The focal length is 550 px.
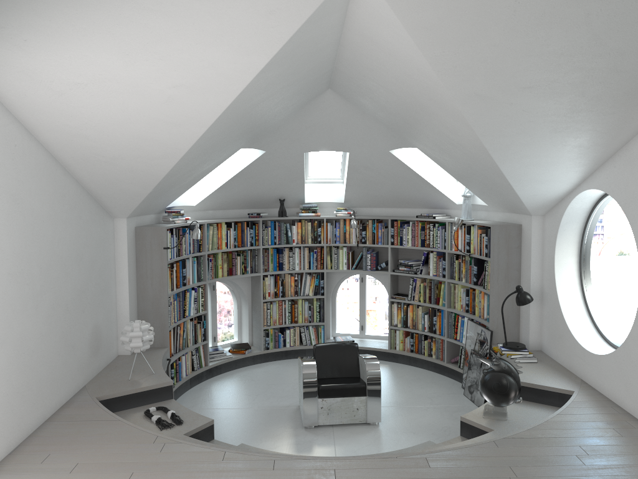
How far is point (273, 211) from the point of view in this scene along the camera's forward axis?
8.12 metres

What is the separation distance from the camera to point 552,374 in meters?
5.28

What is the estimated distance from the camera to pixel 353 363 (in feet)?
20.3

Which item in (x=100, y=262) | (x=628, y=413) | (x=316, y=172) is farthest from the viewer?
(x=316, y=172)

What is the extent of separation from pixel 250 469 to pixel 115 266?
311 cm

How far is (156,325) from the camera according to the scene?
621 cm

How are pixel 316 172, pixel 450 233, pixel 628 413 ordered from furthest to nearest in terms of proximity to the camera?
pixel 316 172, pixel 450 233, pixel 628 413

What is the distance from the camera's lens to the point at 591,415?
4351 millimetres

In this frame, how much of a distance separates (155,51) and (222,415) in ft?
13.8

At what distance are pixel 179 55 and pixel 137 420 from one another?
3113 millimetres

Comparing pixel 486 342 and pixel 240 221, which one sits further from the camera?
pixel 240 221

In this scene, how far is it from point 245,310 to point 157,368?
8.64 feet

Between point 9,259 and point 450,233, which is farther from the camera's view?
point 450,233

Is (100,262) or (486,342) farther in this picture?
(486,342)

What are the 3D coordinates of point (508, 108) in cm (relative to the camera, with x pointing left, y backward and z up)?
(-133, -387, 80)

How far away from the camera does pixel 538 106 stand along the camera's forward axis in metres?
3.85

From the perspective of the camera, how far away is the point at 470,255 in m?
6.73

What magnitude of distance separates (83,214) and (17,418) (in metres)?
1.87

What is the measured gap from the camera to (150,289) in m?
6.18

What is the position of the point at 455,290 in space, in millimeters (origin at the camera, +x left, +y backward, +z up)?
(-1757, -7126, -869)

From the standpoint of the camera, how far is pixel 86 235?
5.12m

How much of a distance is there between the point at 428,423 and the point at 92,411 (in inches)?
131

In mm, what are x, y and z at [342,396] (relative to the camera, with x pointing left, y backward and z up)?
(-242, -5720, -1795)
